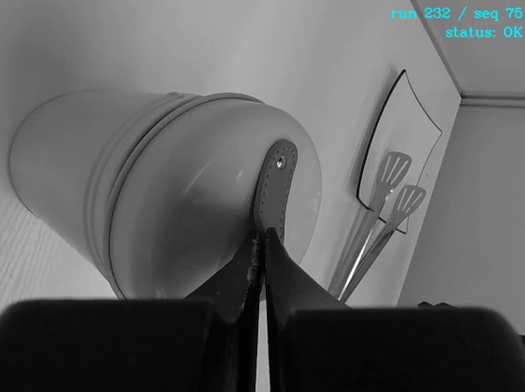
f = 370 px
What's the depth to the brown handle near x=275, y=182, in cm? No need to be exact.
15

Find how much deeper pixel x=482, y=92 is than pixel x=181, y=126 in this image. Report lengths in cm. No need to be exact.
68

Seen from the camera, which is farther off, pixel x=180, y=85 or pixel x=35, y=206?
pixel x=180, y=85

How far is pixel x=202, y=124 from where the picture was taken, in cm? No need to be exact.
13

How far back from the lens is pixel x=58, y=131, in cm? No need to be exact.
20

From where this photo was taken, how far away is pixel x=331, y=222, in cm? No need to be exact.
54

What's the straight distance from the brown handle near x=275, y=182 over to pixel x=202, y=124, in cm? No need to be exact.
4

